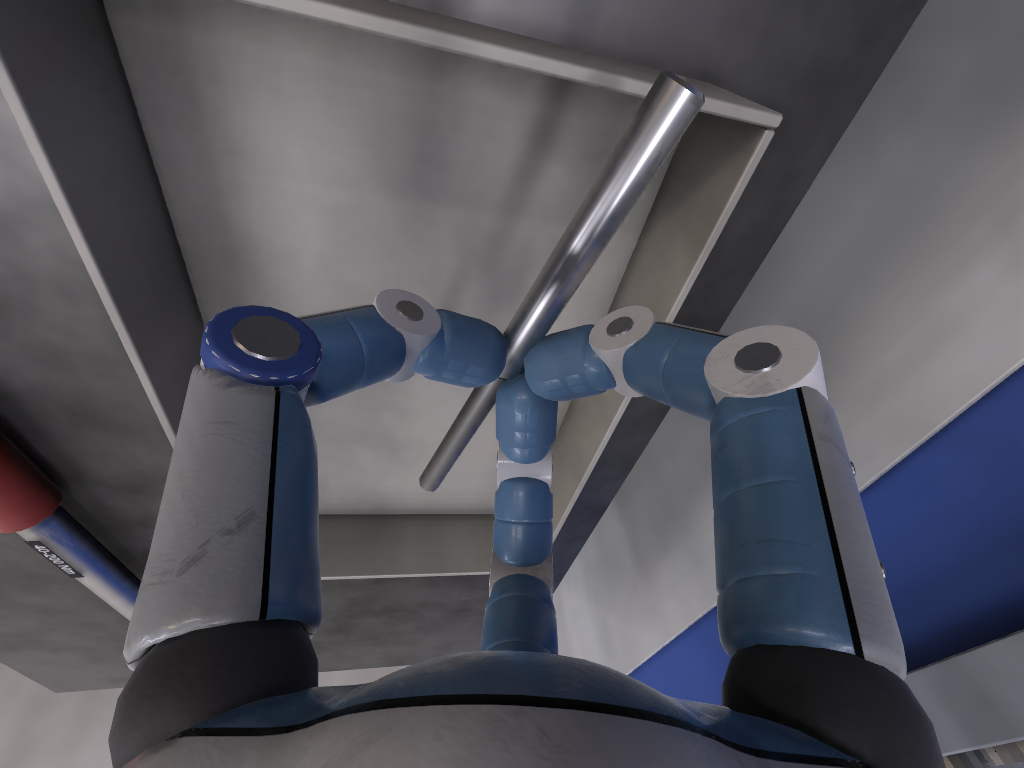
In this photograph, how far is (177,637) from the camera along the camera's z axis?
1.83 inches

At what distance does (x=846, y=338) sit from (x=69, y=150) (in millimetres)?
543

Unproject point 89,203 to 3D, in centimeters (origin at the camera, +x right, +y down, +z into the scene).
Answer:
(-12.3, -5.3, 12.8)

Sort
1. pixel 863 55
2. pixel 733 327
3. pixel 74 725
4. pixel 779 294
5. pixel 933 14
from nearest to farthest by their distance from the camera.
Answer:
pixel 863 55 → pixel 933 14 → pixel 779 294 → pixel 733 327 → pixel 74 725

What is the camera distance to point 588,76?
0.115m

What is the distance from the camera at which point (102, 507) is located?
28.9 centimetres

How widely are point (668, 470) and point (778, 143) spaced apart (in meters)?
0.589

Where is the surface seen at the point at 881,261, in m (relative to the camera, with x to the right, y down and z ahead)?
(0.337, -0.112, 0.400)

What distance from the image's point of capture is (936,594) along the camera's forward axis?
0.348 meters

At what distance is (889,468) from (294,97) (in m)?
0.498

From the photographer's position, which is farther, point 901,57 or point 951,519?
point 901,57

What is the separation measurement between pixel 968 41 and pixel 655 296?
41.3cm

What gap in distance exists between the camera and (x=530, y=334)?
11.3 centimetres

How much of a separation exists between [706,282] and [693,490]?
491 mm

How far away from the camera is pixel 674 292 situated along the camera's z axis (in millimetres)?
170

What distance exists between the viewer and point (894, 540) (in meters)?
0.380

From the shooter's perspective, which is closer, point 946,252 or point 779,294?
point 946,252

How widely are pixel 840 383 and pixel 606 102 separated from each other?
40.8 centimetres

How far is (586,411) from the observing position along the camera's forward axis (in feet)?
0.808

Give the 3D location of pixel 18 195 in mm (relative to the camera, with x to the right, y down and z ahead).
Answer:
(-181, -69, 161)

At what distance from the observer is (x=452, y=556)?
0.316 meters

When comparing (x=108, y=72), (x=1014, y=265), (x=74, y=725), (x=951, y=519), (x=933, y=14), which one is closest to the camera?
(x=108, y=72)

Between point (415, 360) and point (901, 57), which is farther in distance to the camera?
point (901, 57)
